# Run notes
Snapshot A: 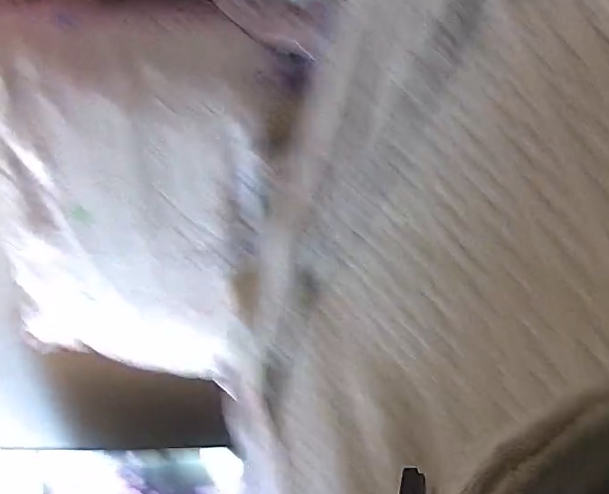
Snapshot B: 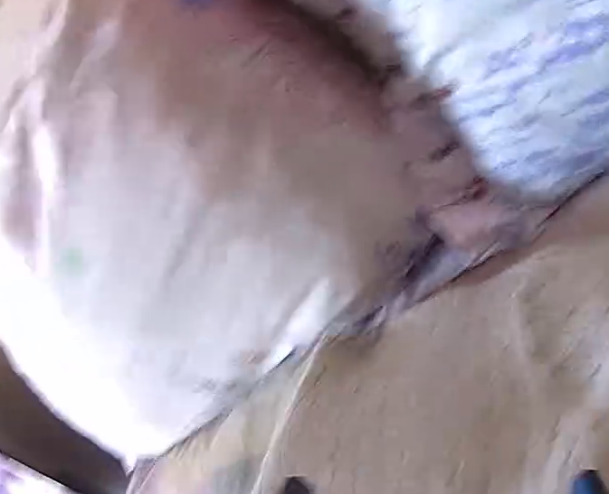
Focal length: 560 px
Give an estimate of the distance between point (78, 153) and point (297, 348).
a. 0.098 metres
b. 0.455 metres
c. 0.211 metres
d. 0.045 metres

c

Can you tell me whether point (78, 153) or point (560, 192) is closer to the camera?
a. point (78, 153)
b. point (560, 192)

b

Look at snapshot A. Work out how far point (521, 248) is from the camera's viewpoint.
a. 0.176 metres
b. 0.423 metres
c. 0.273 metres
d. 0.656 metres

a

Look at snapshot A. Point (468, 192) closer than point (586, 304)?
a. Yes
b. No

b

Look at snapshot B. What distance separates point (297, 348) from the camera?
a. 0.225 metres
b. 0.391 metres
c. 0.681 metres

b

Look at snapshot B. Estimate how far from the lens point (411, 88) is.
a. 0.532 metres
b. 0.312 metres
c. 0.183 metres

b

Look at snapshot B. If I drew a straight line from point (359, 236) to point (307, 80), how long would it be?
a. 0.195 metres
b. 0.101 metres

b

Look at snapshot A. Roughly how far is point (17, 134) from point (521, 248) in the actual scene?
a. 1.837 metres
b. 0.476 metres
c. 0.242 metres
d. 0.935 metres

b

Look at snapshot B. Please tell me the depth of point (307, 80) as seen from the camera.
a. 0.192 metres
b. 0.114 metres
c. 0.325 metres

c

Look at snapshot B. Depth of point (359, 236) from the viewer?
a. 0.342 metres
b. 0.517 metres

a

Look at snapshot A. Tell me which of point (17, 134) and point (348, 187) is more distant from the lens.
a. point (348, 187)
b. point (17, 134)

b

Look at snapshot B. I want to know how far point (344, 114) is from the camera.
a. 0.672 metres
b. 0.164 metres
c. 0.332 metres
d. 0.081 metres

c

